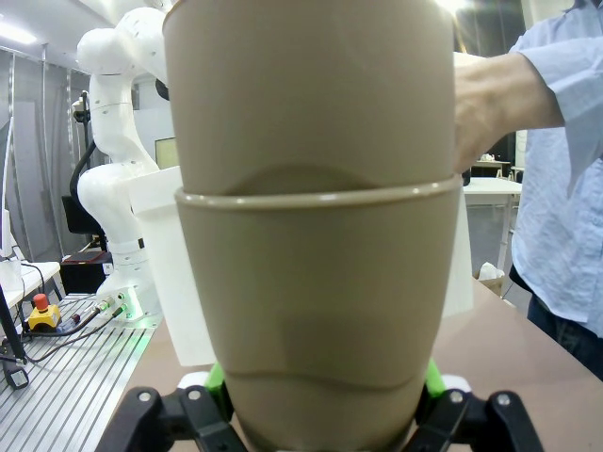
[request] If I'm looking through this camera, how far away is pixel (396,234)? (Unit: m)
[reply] Estimated at 0.070 metres.
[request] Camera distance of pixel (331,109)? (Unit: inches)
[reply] Its depth is about 2.4 inches.
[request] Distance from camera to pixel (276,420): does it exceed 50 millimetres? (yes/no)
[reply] Yes
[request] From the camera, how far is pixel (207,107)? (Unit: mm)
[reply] Maybe 67 millimetres.
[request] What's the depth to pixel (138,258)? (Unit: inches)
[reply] 30.5 inches from the camera.
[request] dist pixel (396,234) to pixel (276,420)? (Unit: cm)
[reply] 6.6 centimetres
